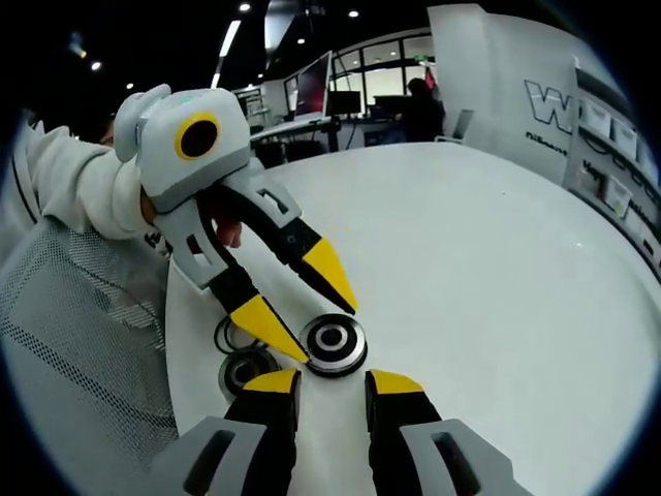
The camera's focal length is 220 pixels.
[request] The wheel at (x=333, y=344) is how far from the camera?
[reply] About 13.0 cm from the camera.
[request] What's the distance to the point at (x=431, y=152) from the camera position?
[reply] About 62.7 cm from the camera.
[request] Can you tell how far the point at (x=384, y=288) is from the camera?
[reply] About 18.6 cm.
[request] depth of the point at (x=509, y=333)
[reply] I'd say 13.2 cm.
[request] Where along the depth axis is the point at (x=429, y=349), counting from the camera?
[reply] About 13.7 cm from the camera.
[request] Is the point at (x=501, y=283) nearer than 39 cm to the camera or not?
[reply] yes
